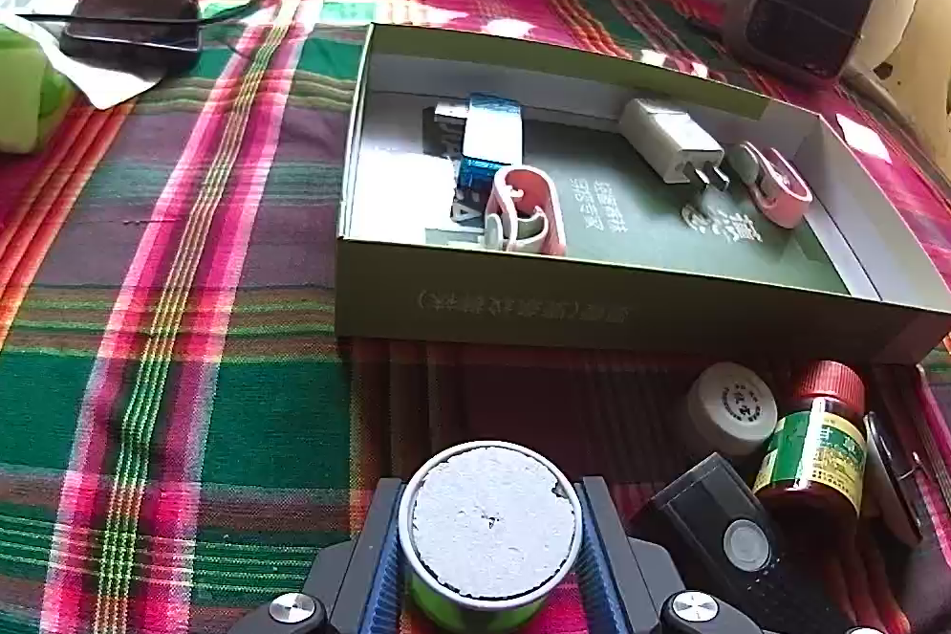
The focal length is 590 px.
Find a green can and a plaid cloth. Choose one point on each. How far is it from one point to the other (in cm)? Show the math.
Green can: pixel (490, 540), depth ≈ 10.1 cm
Plaid cloth: pixel (106, 411), depth ≈ 13.3 cm
Difference in the image plane ≈ 10.3 cm
Depth difference = 13.3 − 10.1 = 3.2 cm
Straight-line distance = √(difference in the image plane² + depth difference²) = √(10.3² + 3.2²) = 10.8 cm
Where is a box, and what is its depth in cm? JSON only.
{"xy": [632, 306], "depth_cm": 16.1}
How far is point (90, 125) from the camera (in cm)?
20.6
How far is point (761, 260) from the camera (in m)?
0.227
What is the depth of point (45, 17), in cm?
17.9
